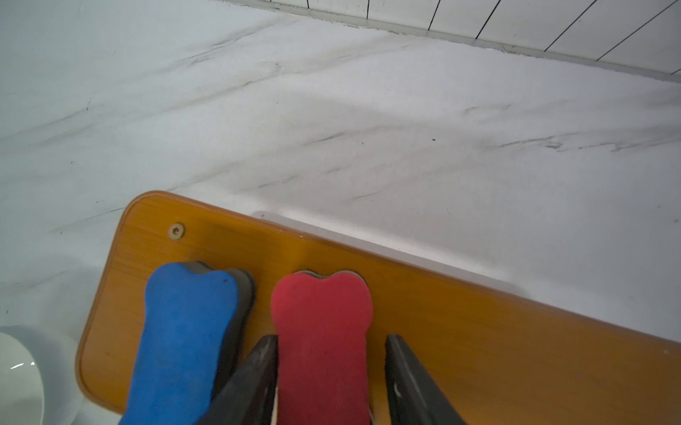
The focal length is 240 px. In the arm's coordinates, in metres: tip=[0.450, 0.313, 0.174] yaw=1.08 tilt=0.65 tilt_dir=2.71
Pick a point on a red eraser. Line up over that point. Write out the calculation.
Red eraser: at (322, 312)
Going straight down, the gripper lands at: (332, 348)
Gap right in the picture: about -0.003 m
Gap up in the picture: about 0.016 m
Picture right, in the arm's axes = (cos(yaw), sin(yaw)) = (cos(1.08), sin(1.08)) = (0.471, 0.882)
Picture up, in the arm's axes = (-sin(yaw), cos(yaw)) = (-0.882, 0.471)
Move = gap right * picture right + gap up * picture up = -0.003 * (0.471, 0.882) + 0.016 * (-0.882, 0.471) = (-0.016, 0.005) m
Goal = tip + move = (0.450, 0.313) + (-0.016, 0.005) = (0.434, 0.318) m
Length of the move = sqrt((-0.016)^2 + 0.005^2) = 0.017 m
Lined up before moving (within 0.02 m)? 0.017 < 0.02, so yes
